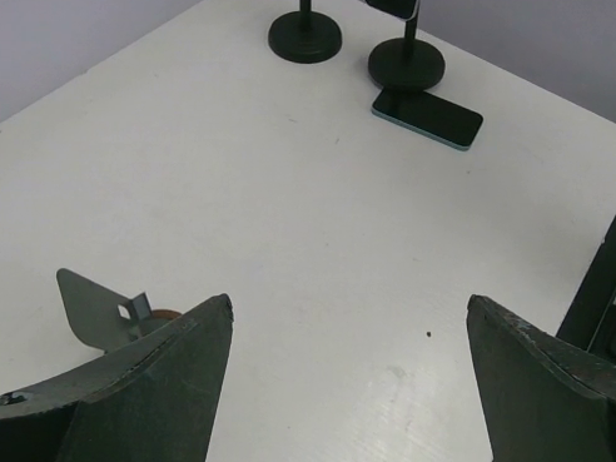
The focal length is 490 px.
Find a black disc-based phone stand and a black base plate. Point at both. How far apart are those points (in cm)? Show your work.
Black disc-based phone stand: pixel (306, 38), depth: about 72.8 cm
Black base plate: pixel (417, 73), depth: about 69.1 cm
Difference in the image plane: about 17.4 cm
Depth difference = 72.8 - 69.1 = 3.7 cm
Straight-line distance = sqrt(difference in the image plane^2 + depth difference^2) = sqrt(17.4^2 + 3.7^2) = 17.8 cm
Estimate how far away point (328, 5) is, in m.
0.798
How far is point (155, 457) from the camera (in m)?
0.092
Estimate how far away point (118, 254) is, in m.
0.529
